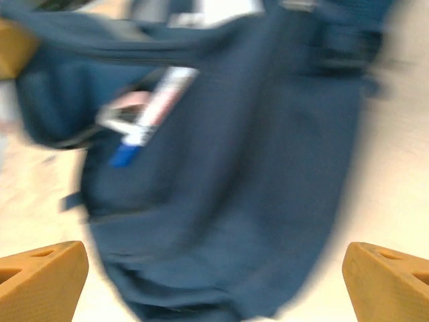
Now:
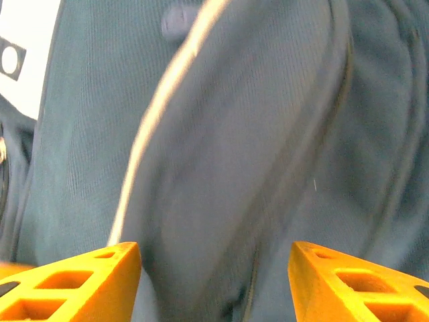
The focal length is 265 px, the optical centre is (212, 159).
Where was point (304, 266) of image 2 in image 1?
on the gripper
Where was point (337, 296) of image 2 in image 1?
on the gripper
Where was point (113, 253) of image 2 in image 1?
on the gripper
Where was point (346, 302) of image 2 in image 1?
on the gripper
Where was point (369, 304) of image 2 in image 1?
on the gripper
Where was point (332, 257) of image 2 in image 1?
on the gripper
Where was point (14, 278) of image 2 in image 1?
on the gripper
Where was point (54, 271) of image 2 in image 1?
on the gripper
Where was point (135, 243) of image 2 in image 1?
on the gripper
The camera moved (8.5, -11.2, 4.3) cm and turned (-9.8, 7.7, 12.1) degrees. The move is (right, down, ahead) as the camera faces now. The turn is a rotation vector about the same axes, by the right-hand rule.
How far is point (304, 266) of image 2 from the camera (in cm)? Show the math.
Same point in image 1: it moves with the camera, so can't triangulate
Depth by eye ~ 8.0 cm
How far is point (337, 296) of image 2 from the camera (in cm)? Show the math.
Same point in image 1: it moves with the camera, so can't triangulate
Depth by eye ~ 6.0 cm
